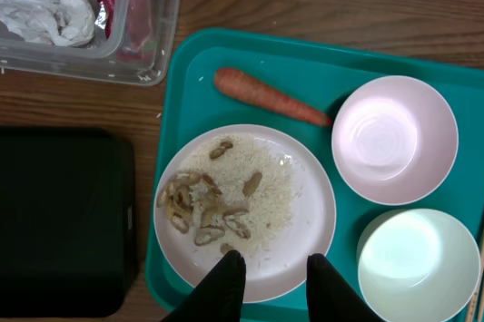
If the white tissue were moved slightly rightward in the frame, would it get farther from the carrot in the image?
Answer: no
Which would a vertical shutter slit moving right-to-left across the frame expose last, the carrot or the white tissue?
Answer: the white tissue
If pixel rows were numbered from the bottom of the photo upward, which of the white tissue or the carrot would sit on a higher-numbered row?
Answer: the white tissue
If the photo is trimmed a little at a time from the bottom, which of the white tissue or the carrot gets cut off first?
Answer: the carrot
